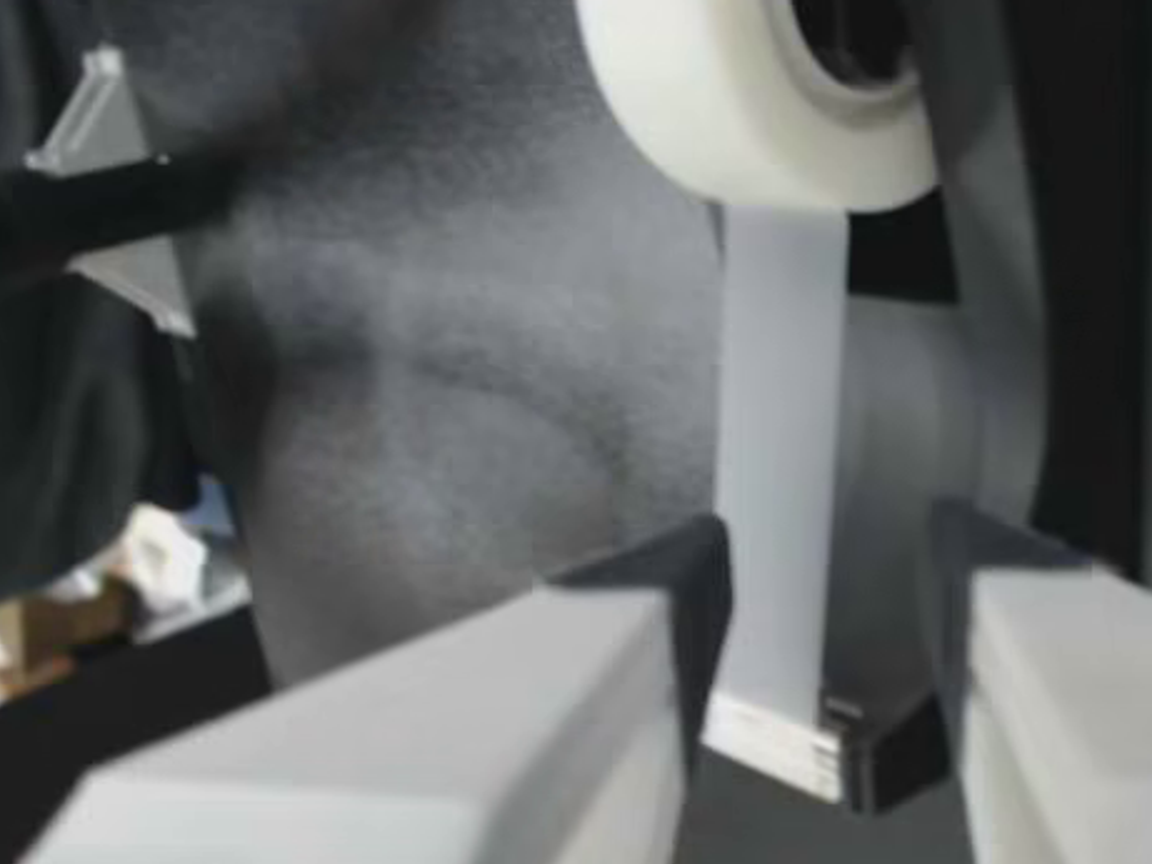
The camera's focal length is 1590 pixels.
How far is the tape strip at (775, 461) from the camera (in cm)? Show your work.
True size: about 6.5 cm
Edges: (774, 775), (777, 213)
Size in the image = sqrt((777 - 774)^2 + (775 - 213)^2) = 562 px
Depth = focal length * true size / size in the image = 1590 * 6.5 / 562 = 18.4 cm
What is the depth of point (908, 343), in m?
0.186
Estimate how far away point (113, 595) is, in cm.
235.7
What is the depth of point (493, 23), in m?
0.285
